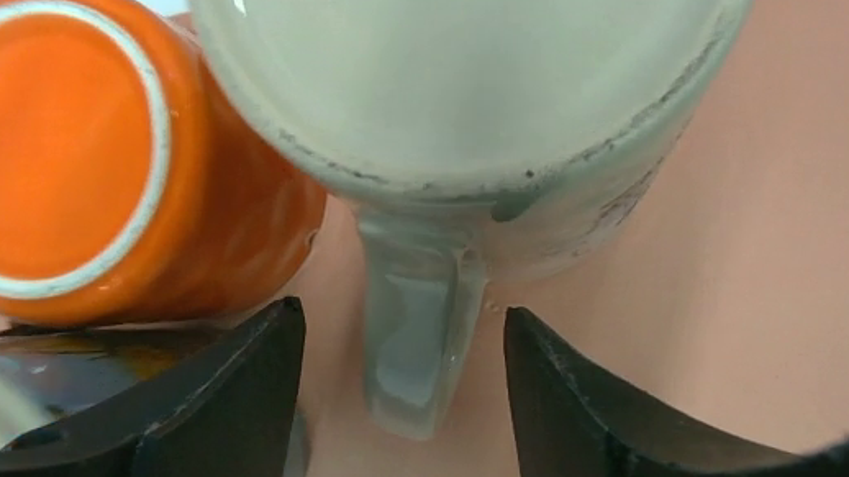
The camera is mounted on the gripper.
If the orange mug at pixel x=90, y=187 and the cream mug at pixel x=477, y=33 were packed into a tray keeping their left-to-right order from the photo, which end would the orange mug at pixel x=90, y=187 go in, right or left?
left

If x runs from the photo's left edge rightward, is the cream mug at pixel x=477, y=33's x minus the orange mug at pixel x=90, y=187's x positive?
yes

